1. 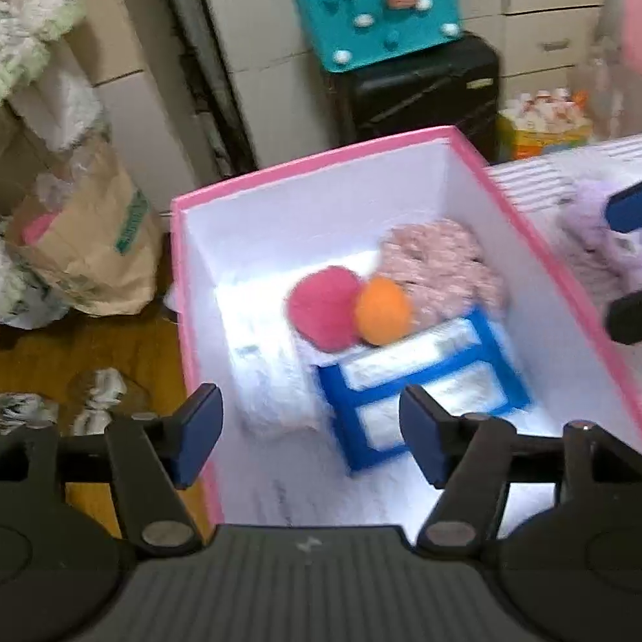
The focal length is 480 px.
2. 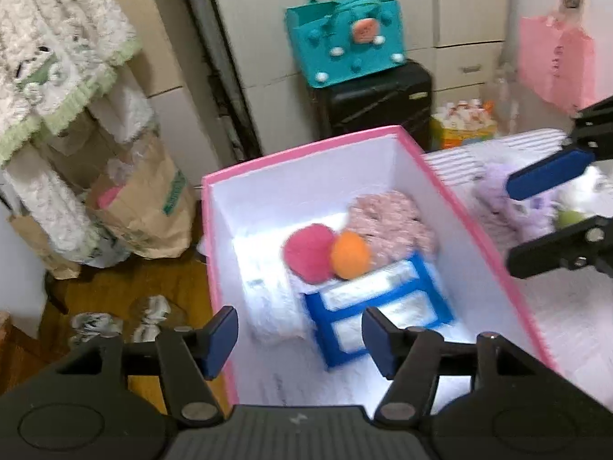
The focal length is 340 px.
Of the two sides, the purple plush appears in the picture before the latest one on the right.
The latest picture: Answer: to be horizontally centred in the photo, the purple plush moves left.
